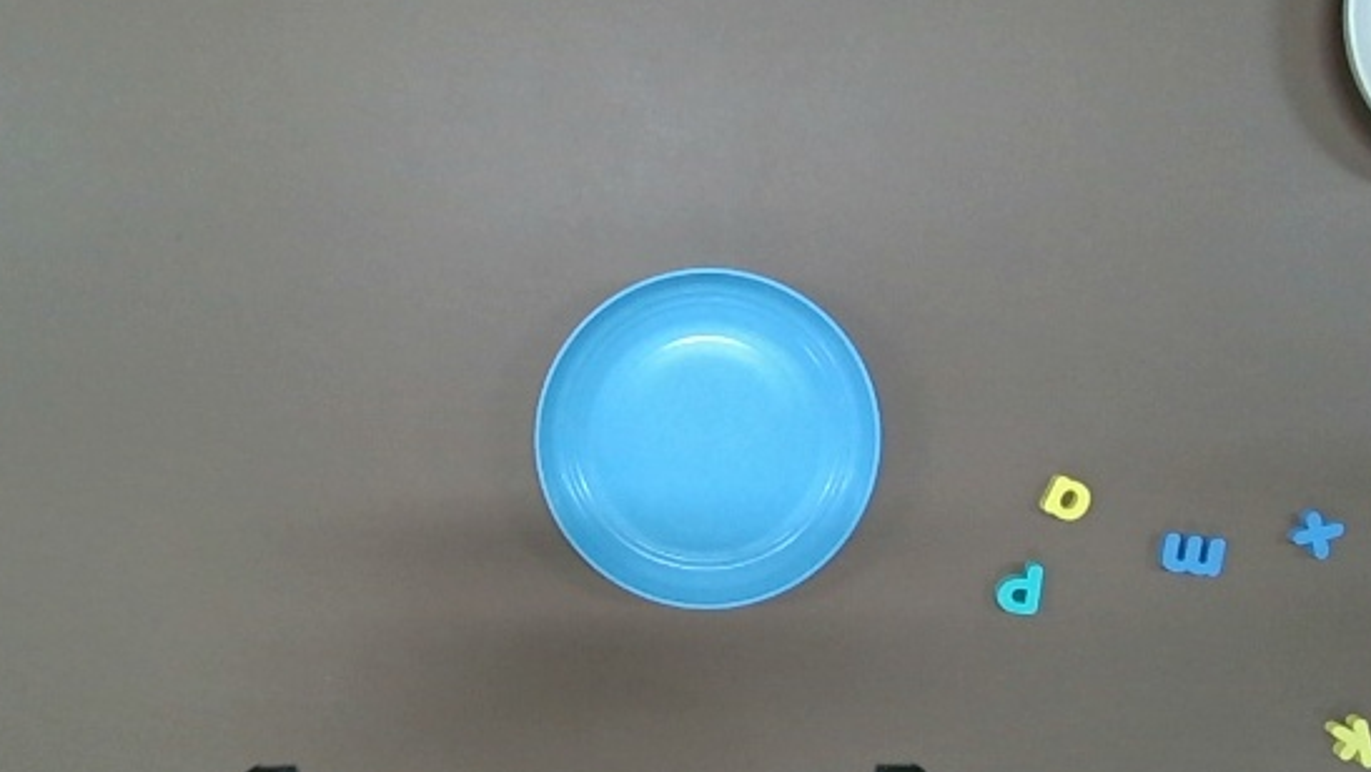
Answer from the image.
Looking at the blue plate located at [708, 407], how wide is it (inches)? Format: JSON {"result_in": 7.7}
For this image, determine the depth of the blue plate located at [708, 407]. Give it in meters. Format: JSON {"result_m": 0.571}
